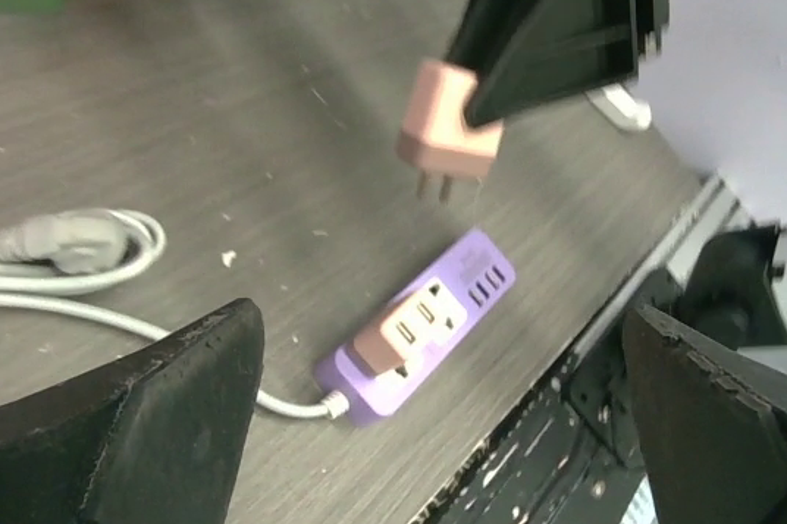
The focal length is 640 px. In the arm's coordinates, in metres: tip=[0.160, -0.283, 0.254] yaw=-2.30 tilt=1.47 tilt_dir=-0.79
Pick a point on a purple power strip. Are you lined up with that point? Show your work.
Purple power strip: at (472, 267)
Where the gripper would land if lowered vertically: (195, 497)
Gap right in the image: about 0.145 m
Gap up in the image: about 0.160 m
Image right, in the arm's axes = (cos(yaw), sin(yaw)) = (cos(-2.30), sin(-2.30)) = (-0.666, -0.746)
Image up, in the arm's axes = (-sin(yaw), cos(yaw)) = (0.746, -0.666)
Move = gap right * image right + gap up * image up = 0.145 * (-0.666, -0.746) + 0.160 * (0.746, -0.666) = (0.023, -0.215) m
New position = tip + move = (0.160, -0.283) + (0.023, -0.215) = (0.183, -0.498) m
Length of the move = sqrt(0.023^2 + (-0.215)^2) = 0.216 m
Lined up (within 0.02 m)? 0.216 >= 0.02, so no
